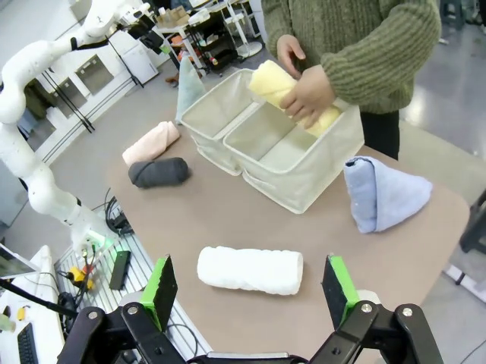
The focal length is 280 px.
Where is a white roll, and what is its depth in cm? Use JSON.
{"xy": [272, 272], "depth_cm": 47.4}
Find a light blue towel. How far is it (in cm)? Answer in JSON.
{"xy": [387, 195], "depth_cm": 44.6}
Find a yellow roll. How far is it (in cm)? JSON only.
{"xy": [270, 83], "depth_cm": 53.6}
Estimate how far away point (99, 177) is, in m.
2.726
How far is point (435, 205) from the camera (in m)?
0.494
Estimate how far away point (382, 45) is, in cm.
40.1
